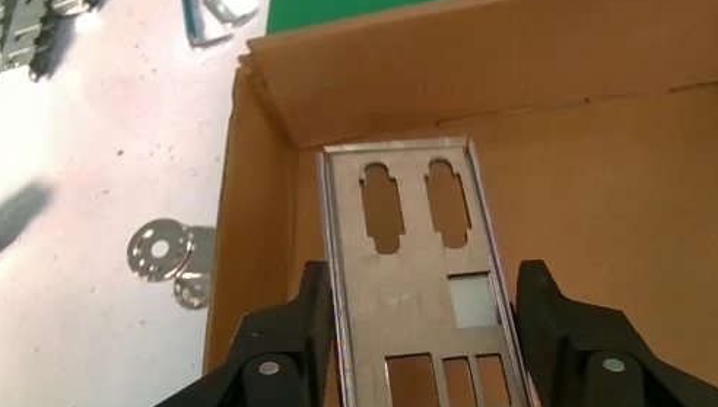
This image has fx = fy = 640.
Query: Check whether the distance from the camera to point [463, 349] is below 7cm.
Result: no
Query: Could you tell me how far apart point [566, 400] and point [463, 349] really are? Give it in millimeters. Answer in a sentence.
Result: Measured point to point, point [566, 400] and point [463, 349] are 29mm apart.
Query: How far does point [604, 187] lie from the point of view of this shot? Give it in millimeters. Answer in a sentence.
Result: The camera is separated from point [604, 187] by 228mm.
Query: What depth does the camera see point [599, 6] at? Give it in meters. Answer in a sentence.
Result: The depth of point [599, 6] is 0.208m.
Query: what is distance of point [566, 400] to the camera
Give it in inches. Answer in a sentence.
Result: The range from the camera to point [566, 400] is 4.9in.
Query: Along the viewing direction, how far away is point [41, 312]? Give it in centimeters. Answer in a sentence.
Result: The distance from the camera to point [41, 312] is 40.0cm.
